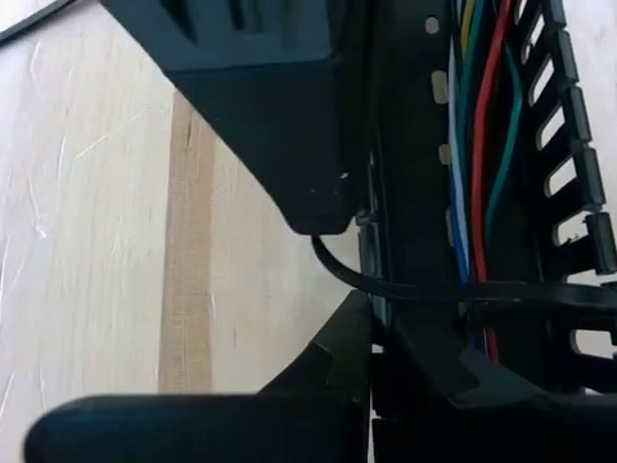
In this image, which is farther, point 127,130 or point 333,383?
point 127,130

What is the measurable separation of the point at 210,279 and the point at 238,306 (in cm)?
1.3

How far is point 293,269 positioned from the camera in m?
0.15

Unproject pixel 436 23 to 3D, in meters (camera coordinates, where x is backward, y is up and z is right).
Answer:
(-0.158, 0.080, 0.050)

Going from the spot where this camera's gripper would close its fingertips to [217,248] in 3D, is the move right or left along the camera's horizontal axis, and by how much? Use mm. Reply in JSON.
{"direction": "left", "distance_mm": 49}

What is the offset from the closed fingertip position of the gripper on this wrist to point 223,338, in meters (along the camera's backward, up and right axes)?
(-0.031, -0.015, -0.046)

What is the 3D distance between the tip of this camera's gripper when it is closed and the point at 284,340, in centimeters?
4.6

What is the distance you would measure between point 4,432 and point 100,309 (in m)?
0.04

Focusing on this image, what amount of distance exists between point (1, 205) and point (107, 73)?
0.06 meters

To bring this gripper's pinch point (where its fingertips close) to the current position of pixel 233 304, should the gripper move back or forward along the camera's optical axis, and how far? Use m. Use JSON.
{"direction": "forward", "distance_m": 0.034}

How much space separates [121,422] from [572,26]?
0.760ft

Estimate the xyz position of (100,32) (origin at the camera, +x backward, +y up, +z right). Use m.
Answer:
(-0.156, 0.072, -0.075)

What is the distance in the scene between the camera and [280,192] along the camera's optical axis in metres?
0.10

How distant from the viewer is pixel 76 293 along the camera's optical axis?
13.7cm

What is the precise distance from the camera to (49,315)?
135 millimetres

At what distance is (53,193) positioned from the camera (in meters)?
0.14

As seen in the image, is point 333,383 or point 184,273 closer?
point 333,383

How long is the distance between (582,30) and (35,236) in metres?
0.24

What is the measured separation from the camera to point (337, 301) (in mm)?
148

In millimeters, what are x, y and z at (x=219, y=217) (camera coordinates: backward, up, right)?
(-147, 5, -31)

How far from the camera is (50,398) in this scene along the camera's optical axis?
13.1 cm

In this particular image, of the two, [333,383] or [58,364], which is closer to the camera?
[333,383]

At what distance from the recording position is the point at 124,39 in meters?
0.16

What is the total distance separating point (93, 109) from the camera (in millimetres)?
149

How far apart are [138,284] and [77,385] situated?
3.5cm
